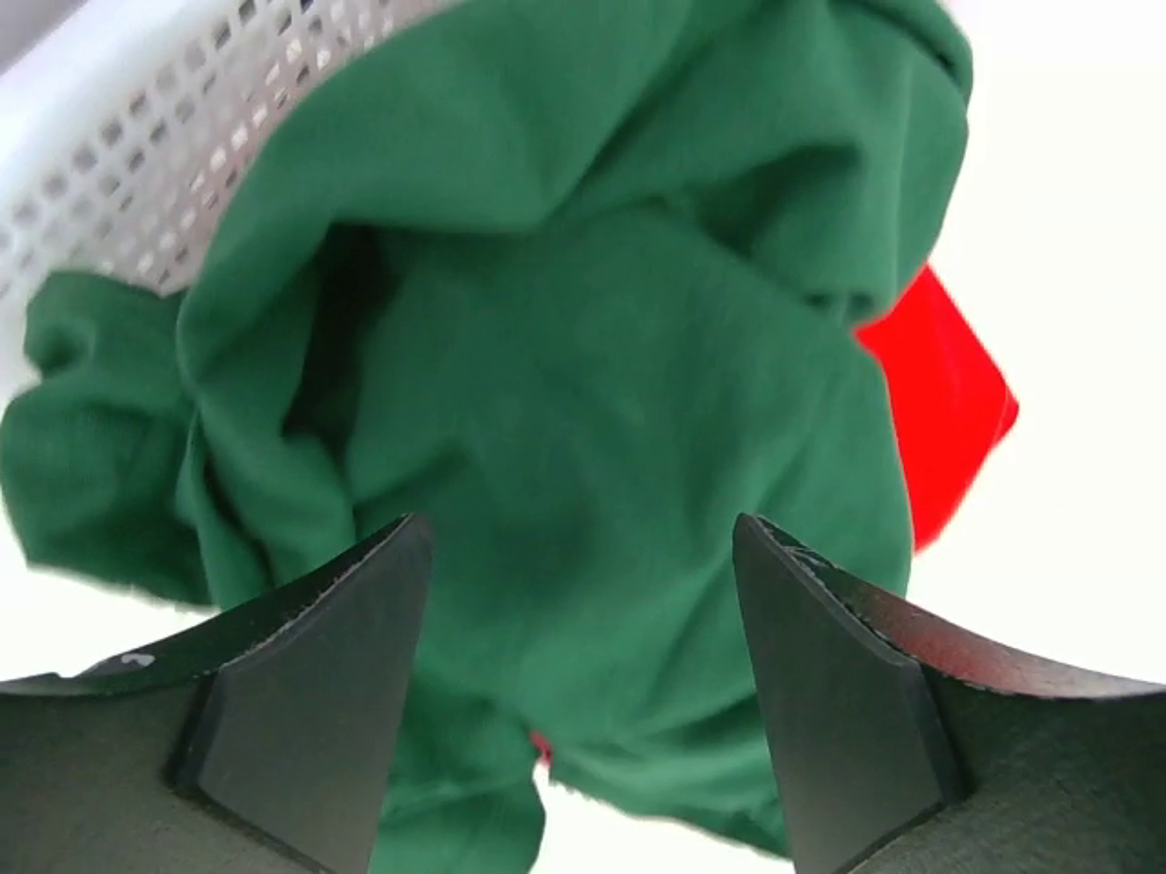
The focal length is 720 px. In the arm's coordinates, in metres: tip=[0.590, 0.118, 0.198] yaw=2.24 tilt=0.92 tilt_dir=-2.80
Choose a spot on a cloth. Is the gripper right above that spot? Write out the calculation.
Cloth: at (536, 290)
Going straight down, the gripper lands at: (538, 516)
Offset right in the image ≈ 0.001 m
Offset up in the image ≈ 0.056 m
Image right, in the arm's axes = (cos(yaw), sin(yaw)) = (cos(2.24), sin(2.24)) = (-0.620, 0.784)
Image up, in the arm's axes = (-sin(yaw), cos(yaw)) = (-0.784, -0.620)
Move = offset right · image right + offset up · image up = 0.001 · (-0.620, 0.784) + 0.056 · (-0.784, -0.620) = (-0.045, -0.034) m
Target = tip + move = (0.590, 0.118) + (-0.045, -0.034) = (0.545, 0.084) m
Length of the move = √((-0.045)² + (-0.034)²) = 0.056 m
Lined up (within 0.02 m)? 0.056 ≥ 0.02, so no
